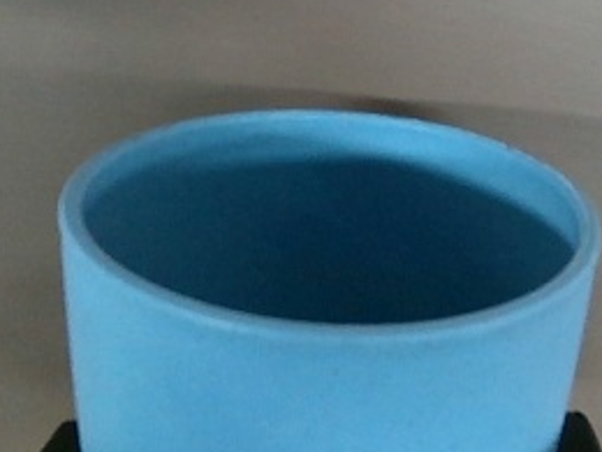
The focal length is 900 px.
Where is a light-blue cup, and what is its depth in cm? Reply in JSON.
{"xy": [327, 307], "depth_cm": 16.6}
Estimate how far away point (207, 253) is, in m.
0.154
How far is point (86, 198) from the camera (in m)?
0.124
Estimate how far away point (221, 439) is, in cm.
10.3
